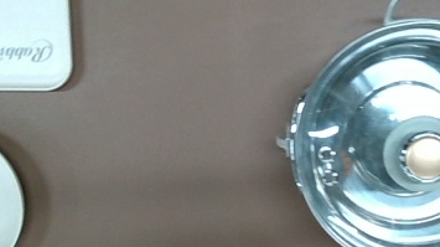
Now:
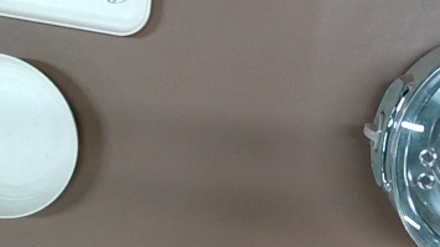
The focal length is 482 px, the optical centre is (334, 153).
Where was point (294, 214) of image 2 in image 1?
[238, 233]
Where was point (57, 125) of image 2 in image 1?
[2, 184]
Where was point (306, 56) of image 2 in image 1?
[224, 81]
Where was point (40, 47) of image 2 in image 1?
out of view
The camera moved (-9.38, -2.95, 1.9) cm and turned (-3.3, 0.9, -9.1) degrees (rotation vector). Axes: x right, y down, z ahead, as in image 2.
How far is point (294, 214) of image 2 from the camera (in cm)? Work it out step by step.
In image 1: (238, 233)
Lens distortion: small
Corrected for the turn = (238, 233) rotated by (3.3, -0.9, 9.1) degrees = (222, 188)
Disparity in x = 222 − 294 = -72 px
Pixels from centre = 222 − 334 = -112 px
Depth = (focal length × move right − pixels from centre × move ahead) ÷ disparity = (482 × (-9.38) − (-112) × 1.9) ÷ (-72) = (-4521.16 − (-212.8)) ÷ (-72) = -4308.36 ÷ (-72) = 59.8 cm
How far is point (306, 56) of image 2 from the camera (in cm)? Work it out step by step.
In image 1: (224, 81)
Lens distortion: small
Corrected for the turn = (224, 81) rotated by (3.3, -0.9, 9.1) degrees = (230, 35)
Disparity in x = 230 − 306 = -76 px
Pixels from centre = 230 − 334 = -104 px
Depth = (focal length × move right − pixels from centre × move ahead) ÷ disparity = (482 × (-9.38) − (-104) × 1.9) ÷ (-76) = (-4521.16 − (-197.6)) ÷ (-76) = -4323.56 ÷ (-76) = 56.9 cm
